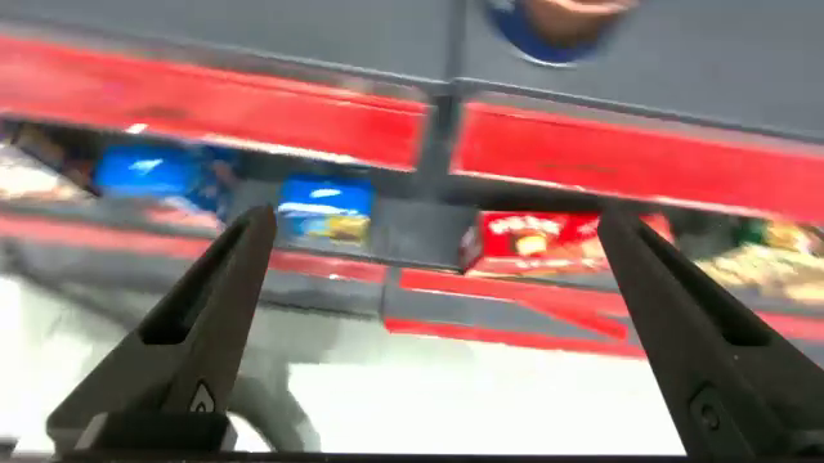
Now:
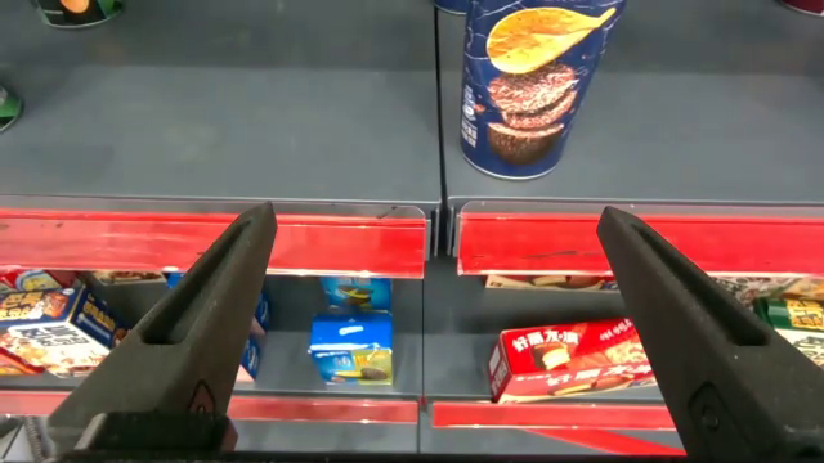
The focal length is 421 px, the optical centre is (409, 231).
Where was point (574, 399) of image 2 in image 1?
[542, 279]
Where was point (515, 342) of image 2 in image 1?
[493, 224]
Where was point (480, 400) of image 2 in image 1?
[449, 270]
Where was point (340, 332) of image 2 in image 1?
[315, 194]
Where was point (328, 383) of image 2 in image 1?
[299, 238]
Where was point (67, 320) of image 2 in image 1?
[8, 143]
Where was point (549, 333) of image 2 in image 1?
[529, 219]
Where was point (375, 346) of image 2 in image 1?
[351, 213]
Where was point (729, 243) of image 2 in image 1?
[764, 179]
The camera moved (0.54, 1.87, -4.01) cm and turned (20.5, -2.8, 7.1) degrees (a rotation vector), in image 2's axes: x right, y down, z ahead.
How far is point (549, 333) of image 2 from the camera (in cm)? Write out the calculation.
In image 1: (529, 219)
Lens distortion: small
Corrected for the turn = (529, 219) rotated by (-20.5, 2.8, -7.1) degrees = (566, 358)
Shift in y = 358 - 333 = 25 px
Pixels from centre = 358 - 231 = 127 px
Depth = (focal length * move down - pixels from centre * move ahead) / shift = (421 * 1.87 - 127 * (-4.01)) / 25 = (787.27 - (-509.27)) / 25 = 1296.54 / 25 = 51.9 cm
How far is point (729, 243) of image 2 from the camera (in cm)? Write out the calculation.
In image 1: (764, 179)
Lens distortion: small
Corrected for the turn = (764, 179) rotated by (-20.5, 2.8, -7.1) degrees = (801, 285)
Shift in x = 801 - 729 = 72 px
Pixels from centre = 801 - 409 = 392 px
Depth = (focal length * move right - pixels from centre * move ahead) / shift = (421 * 0.54 - 392 * (-4.01)) / 72 = (227.34 - (-1571.92)) / 72 = 1799.26 / 72 = 25.0 cm
